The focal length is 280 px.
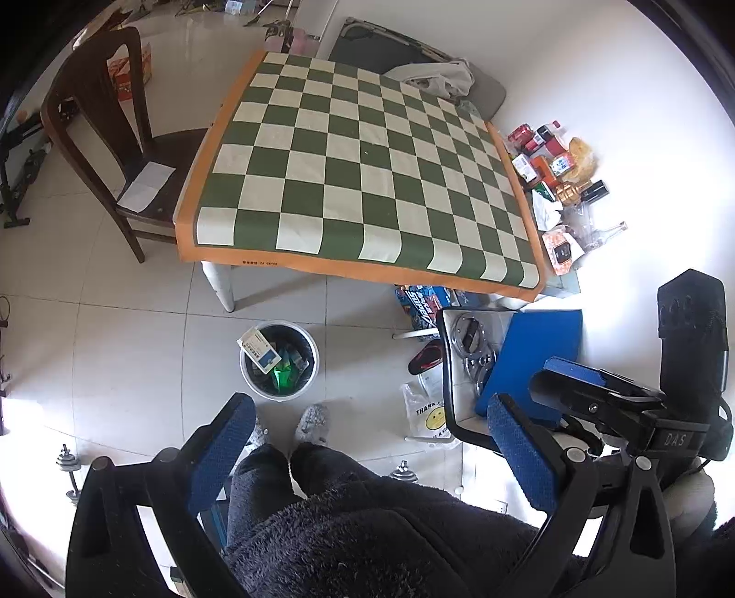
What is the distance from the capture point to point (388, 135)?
59.4 cm

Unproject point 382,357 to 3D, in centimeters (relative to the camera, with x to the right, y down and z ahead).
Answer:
(5.0, 19.7, 123.4)

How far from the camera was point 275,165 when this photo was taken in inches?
17.83

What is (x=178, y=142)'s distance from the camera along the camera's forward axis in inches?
26.40

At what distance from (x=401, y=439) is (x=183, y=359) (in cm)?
97.9

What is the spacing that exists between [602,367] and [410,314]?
2.847 feet

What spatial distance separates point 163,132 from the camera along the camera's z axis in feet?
3.272

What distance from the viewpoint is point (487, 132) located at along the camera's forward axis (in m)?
0.836

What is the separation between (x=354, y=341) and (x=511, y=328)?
645 millimetres

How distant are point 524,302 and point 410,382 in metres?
0.611

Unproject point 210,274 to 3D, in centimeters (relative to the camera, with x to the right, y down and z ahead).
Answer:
(-39.3, -9.3, 60.7)

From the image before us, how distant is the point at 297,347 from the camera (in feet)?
3.070

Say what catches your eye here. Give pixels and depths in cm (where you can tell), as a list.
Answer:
- dark wooden chair (115, 138)
- white trash bin (257, 384): 78.6 cm
- white-and-blue box (258, 347): 78.0 cm
- green-and-white checkered tabletop (363, 180): 52.1 cm

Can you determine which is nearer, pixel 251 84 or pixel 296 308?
pixel 251 84

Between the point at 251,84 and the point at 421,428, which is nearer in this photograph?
the point at 251,84

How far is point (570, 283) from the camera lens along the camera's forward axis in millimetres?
811

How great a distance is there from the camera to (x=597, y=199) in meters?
0.724

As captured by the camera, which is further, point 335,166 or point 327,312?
point 327,312
